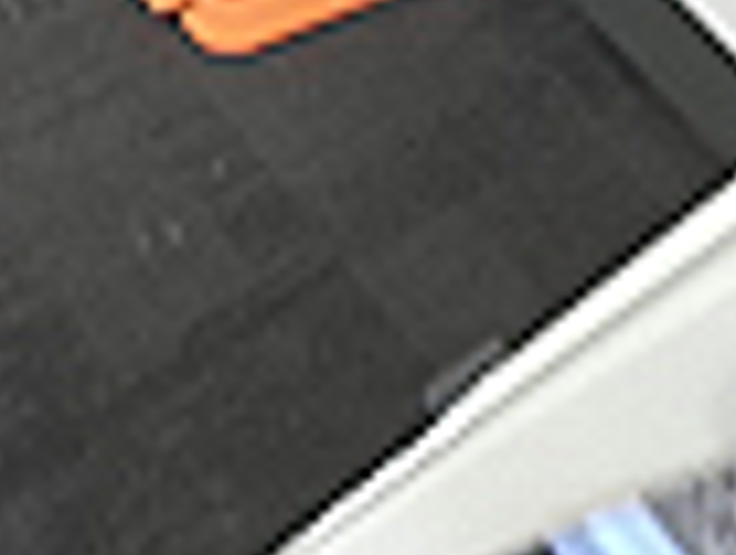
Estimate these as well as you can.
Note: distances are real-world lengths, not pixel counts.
### Any idea how far the spot at [474, 69] is from the spot at [602, 250]? A rough figure will do.
I get 9 in.

### Which is nearer in depth, the spot at [581, 26] or the spot at [122, 186]?
The spot at [122, 186] is closer.

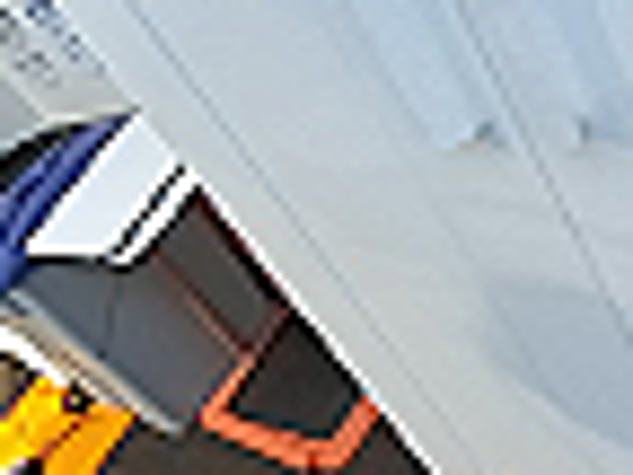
### Any idea how far the spot at [417, 373] is from the spot at [505, 48]? A rough figure will do.
I get 19 in.

### Which is nearer in depth, the spot at [145, 321] or the spot at [417, 373]?
The spot at [417, 373] is closer.

